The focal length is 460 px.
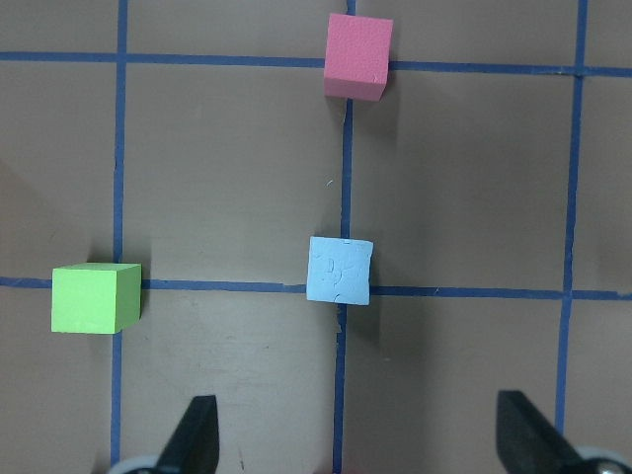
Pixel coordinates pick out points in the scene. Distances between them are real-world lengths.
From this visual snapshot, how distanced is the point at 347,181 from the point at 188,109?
0.600 ft

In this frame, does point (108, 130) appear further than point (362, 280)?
Yes

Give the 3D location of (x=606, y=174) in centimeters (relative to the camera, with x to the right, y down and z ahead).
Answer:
(30.5, -6.8, 48.4)

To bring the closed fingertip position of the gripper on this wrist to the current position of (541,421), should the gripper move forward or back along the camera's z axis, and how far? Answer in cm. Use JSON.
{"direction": "back", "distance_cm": 3.7}

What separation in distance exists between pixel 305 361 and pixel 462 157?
0.273 m

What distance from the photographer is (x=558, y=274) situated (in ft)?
1.598

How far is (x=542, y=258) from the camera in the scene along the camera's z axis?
48.7 cm

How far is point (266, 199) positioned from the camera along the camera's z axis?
0.484 m

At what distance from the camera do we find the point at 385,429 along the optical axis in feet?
1.613

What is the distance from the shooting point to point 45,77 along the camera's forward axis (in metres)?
0.477

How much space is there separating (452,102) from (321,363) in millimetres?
310

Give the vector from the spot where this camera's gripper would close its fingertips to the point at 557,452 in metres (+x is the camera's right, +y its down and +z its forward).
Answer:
(0.045, -0.006, -0.050)

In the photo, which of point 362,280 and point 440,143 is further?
point 440,143

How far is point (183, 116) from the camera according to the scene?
48.0 cm

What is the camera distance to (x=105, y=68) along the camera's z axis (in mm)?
478

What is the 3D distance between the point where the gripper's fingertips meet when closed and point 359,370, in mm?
341

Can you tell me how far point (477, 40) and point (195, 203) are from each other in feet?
1.121

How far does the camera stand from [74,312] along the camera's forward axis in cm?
41.7

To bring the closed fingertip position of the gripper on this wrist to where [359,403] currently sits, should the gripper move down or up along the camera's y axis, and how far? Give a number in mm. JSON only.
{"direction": "down", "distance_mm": 119}

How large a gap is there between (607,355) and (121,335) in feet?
1.707

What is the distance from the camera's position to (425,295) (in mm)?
488

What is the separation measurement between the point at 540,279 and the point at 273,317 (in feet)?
0.943

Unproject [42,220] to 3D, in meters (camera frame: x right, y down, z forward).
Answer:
(-0.291, -0.019, 0.483)

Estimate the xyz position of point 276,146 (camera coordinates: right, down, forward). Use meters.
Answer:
(-0.044, -0.097, 0.482)
